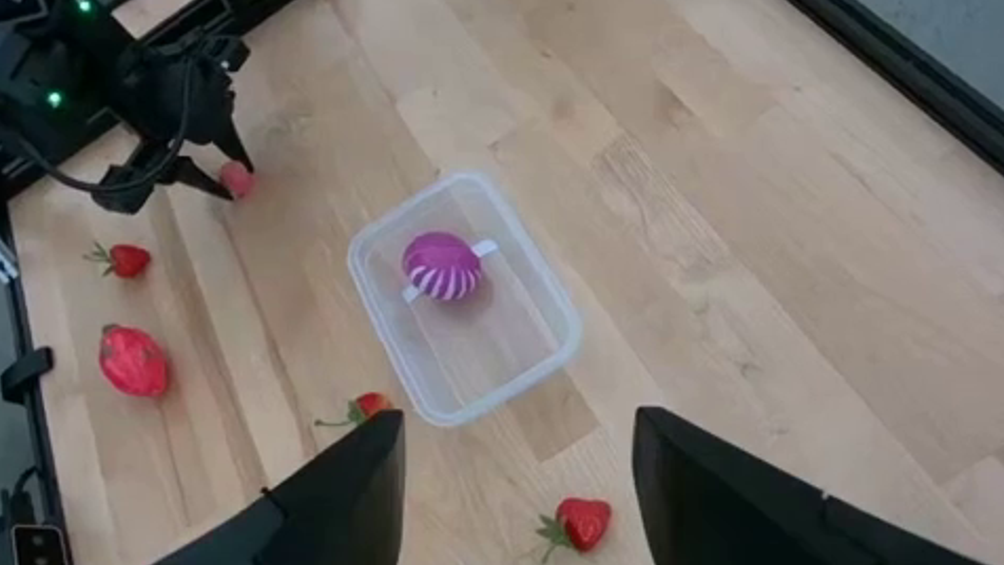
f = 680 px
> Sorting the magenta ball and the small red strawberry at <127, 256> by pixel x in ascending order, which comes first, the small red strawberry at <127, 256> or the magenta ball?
the small red strawberry
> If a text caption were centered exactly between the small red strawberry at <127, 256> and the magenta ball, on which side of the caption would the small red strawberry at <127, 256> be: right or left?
left
